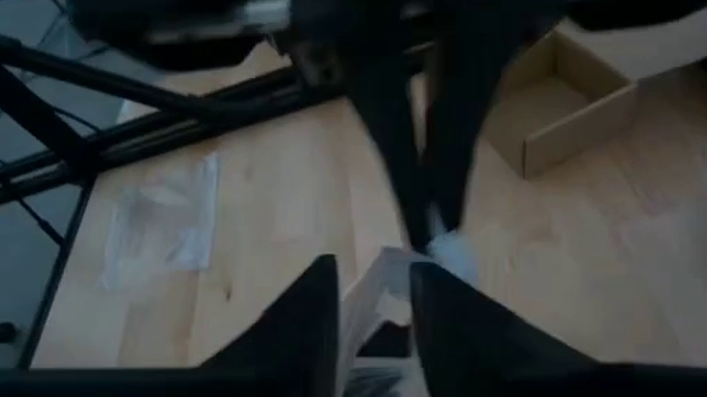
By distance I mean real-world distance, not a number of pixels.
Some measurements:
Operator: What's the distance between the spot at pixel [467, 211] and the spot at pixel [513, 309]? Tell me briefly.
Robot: Roughly 9.8 cm.
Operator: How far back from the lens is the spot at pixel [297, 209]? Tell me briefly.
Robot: Around 47.8 cm.
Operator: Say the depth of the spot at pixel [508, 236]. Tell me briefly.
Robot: 39.3 cm from the camera.
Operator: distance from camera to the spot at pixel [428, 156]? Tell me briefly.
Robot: Approximately 13.1 cm.
